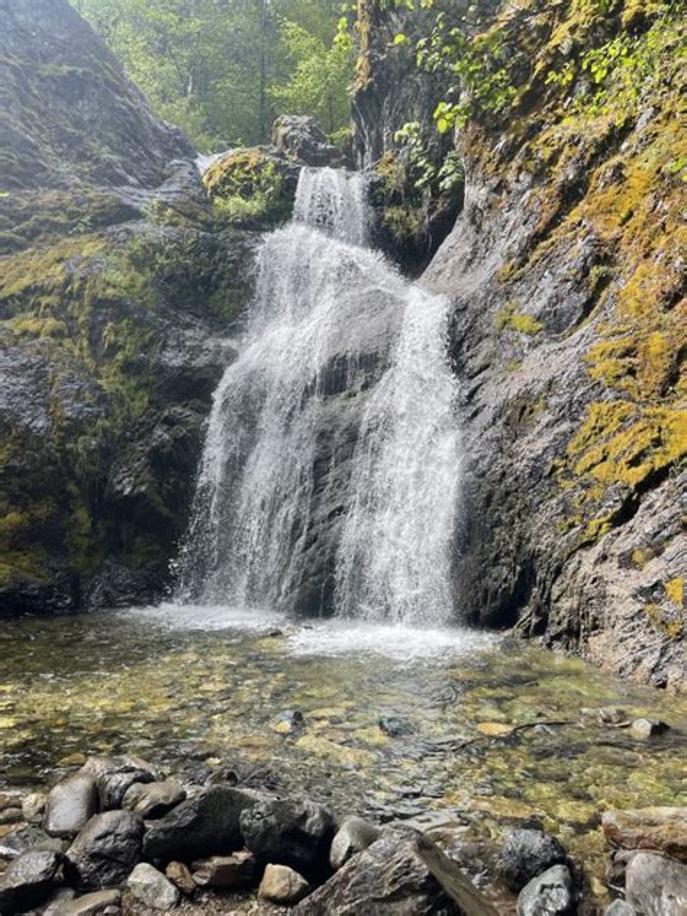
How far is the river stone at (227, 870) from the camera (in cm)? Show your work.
Edge pixels: (192, 878), (256, 866)
Physical size: about 32.6 cm
Size in pixels = sqrt((256 - 192)^2 + (878 - 866)^2) = 65 px
Focal length: about 620 px
Distance from the camera = focal length * physical size / size in pixels = 620 * 32.6 / 65 = 311.0 cm
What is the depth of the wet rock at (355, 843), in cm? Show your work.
Edge pixels: (330, 864), (379, 828)
Physical size: about 31.4 cm
Size in pixels = sqrt((379 - 330)^2 + (864 - 828)^2) = 61 px
Distance from the camera = focal length * physical size / size in pixels = 620 * 31.4 / 61 = 319.1 cm
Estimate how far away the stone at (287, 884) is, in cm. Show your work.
Edge pixels: (262, 876), (309, 892)
Physical size: about 23.9 cm
Size in pixels = sqrt((309 - 262)^2 + (892 - 876)^2) = 50 px
Distance from the camera = focal length * physical size / size in pixels = 620 * 23.9 / 50 = 296.4 cm
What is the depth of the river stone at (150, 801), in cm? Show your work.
Edge pixels: (122, 805), (186, 794)
Physical size: about 37.2 cm
Size in pixels = sqrt((186 - 122)^2 + (805 - 794)^2) = 65 px
Distance from the camera = focal length * physical size / size in pixels = 620 * 37.2 / 65 = 354.8 cm
